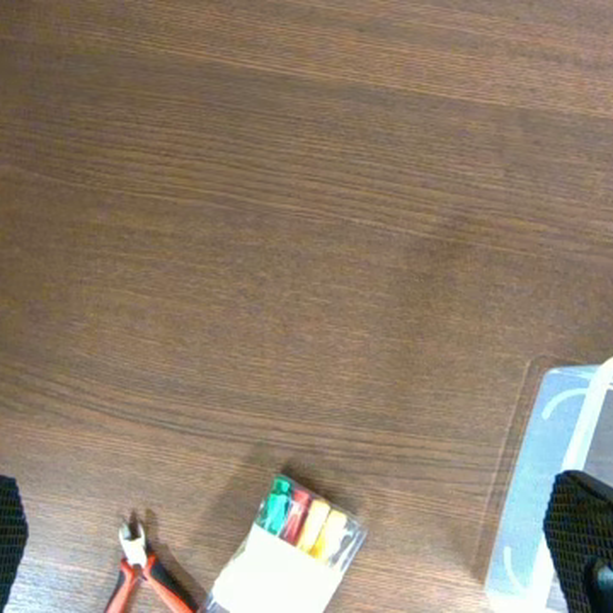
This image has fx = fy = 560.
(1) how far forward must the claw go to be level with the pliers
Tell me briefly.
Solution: 18.7 centimetres in the pointing direction.
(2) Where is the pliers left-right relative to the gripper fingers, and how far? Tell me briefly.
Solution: From here, 9.9 centimetres to the left.
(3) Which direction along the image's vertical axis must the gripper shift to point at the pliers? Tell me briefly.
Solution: It has to go down to point at the pliers.
